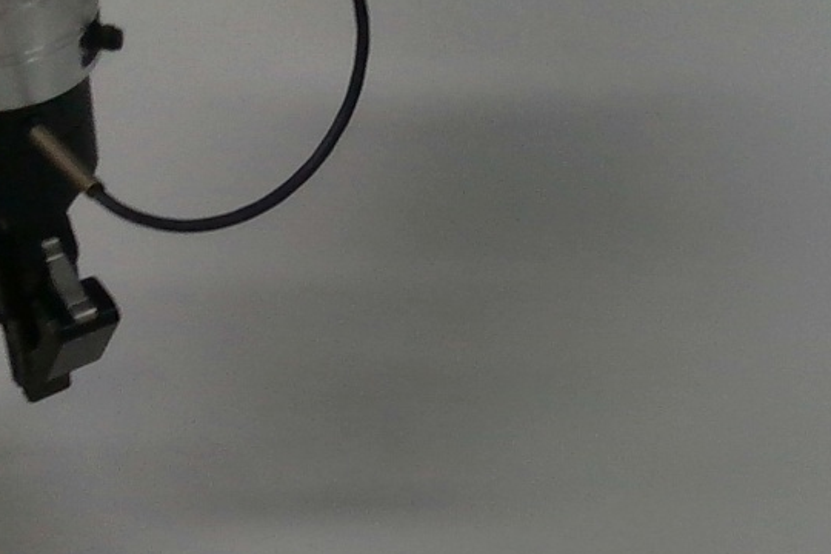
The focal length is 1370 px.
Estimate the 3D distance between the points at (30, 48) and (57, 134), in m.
0.046
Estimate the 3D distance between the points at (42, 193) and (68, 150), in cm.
2.0
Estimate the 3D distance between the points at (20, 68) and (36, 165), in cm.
4.8
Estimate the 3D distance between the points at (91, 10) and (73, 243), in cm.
9.9
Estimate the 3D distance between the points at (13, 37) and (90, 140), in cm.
7.4
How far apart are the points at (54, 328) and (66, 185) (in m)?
0.058
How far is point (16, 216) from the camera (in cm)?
53.8
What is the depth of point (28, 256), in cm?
55.2
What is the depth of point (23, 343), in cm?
60.7
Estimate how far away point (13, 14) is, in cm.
47.0
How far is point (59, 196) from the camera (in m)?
0.543
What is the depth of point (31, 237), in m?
0.547
